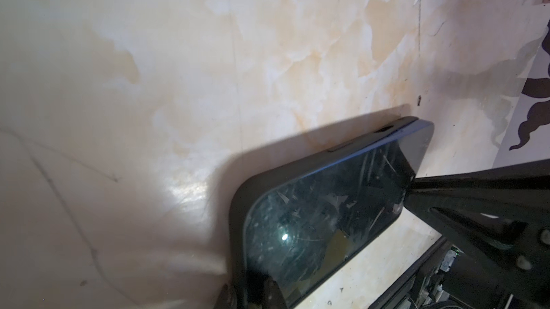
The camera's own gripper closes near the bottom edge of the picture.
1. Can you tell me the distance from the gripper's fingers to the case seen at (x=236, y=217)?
38 mm
